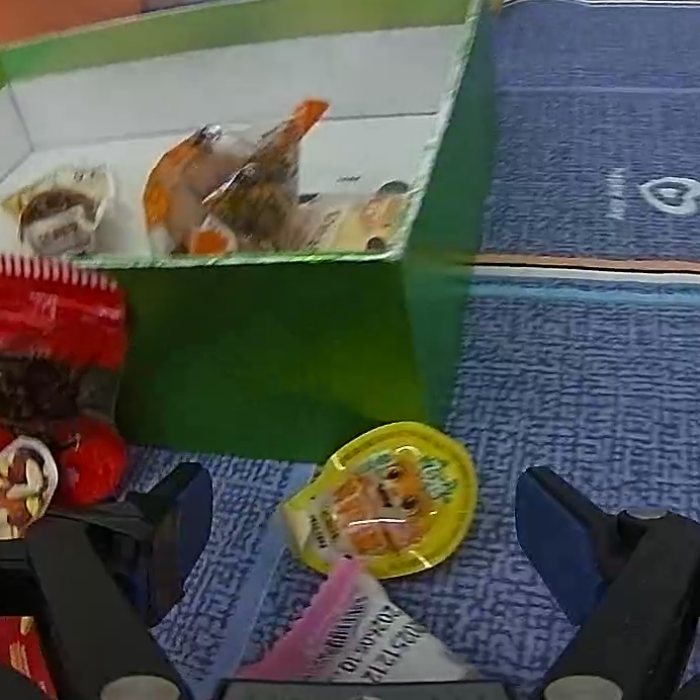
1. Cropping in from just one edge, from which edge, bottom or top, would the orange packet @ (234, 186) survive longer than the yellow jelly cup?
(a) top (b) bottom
(b)
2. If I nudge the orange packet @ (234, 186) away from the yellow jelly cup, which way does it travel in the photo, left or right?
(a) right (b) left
(b)
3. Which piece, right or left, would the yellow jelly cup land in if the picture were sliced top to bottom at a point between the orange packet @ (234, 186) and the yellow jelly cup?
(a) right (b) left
(a)
